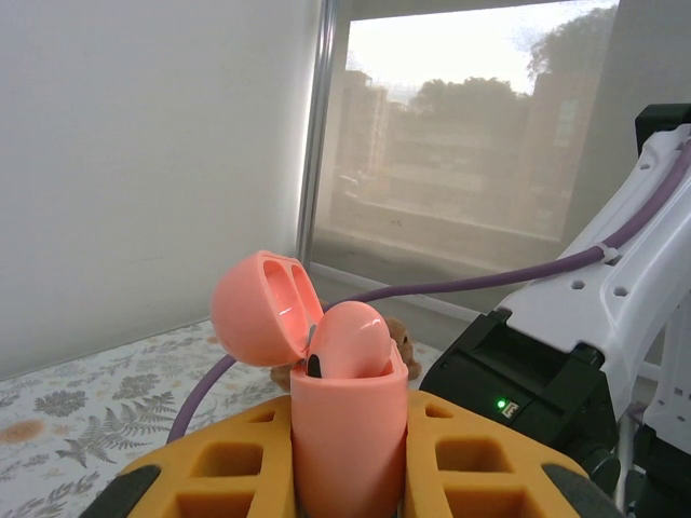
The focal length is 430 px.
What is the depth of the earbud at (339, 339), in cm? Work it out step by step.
Physical size ≈ 1.5 cm
Endpoints: (311, 339), (391, 339)
Size in the image = 391 - 311 = 80 px
Depth = focal length * physical size / size in the image = 430 * 1.5 / 80 = 8.1 cm
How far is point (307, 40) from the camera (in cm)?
96.3
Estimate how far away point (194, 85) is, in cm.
77.1
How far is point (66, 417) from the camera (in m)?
0.53
